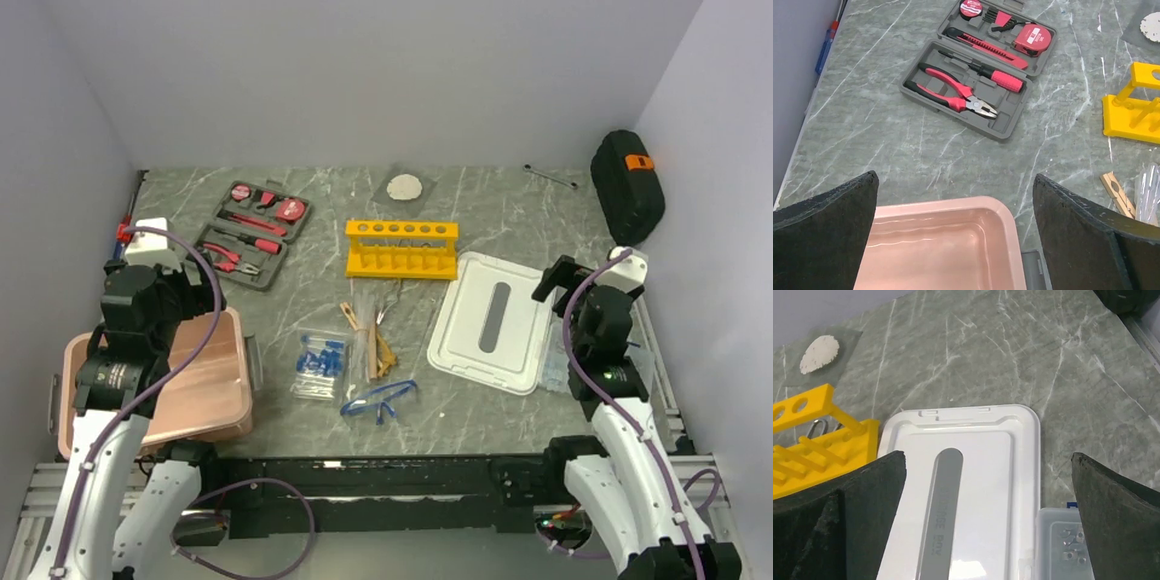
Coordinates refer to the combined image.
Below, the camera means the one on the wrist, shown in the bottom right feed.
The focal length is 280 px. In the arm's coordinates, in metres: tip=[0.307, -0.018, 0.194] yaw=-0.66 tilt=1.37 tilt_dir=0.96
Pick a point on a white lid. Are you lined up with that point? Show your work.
White lid: pixel (1004, 463)
Going straight down, the gripper lands at: (1031, 514)
Gap right in the picture ~ -0.030 m
Gap up in the picture ~ 0.059 m
Picture right, in the arm's axes = (cos(yaw), sin(yaw)) = (cos(-0.66), sin(-0.66)) = (0.790, -0.613)
Picture up, in the arm's axes = (-sin(yaw), cos(yaw)) = (0.613, 0.790)
Move = gap right * picture right + gap up * picture up = -0.030 * (0.790, -0.613) + 0.059 * (0.613, 0.790) = (0.012, 0.065) m
Goal = tip + move = (0.307, -0.018) + (0.012, 0.065) = (0.319, 0.047) m
Length of the move = sqrt(0.012**2 + 0.065**2) = 0.066 m
Lined up (within 0.02 m)? 0.066 >= 0.02, so no
